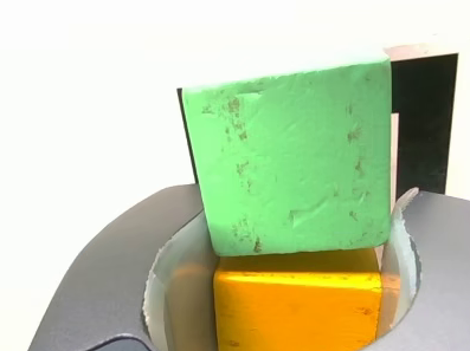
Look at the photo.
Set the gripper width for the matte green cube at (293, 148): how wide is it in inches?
1.5
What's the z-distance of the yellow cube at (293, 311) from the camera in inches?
4.1
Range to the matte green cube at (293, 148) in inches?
3.5
